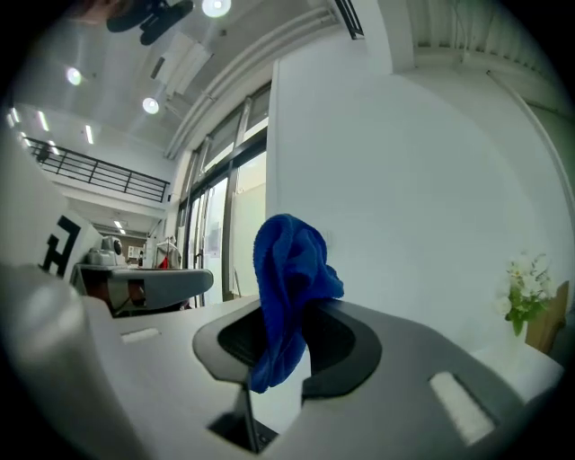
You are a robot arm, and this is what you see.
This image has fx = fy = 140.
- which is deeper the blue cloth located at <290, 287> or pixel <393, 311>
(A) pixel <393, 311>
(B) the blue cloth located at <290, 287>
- (A)
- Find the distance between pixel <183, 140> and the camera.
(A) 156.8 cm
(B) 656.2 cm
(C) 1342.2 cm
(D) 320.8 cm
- (D)
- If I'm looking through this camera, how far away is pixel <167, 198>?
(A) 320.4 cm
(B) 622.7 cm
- (A)
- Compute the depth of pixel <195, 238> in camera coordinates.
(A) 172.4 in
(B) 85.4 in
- (B)
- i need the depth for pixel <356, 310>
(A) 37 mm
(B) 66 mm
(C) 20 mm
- (B)
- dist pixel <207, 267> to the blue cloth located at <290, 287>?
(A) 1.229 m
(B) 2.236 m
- (B)
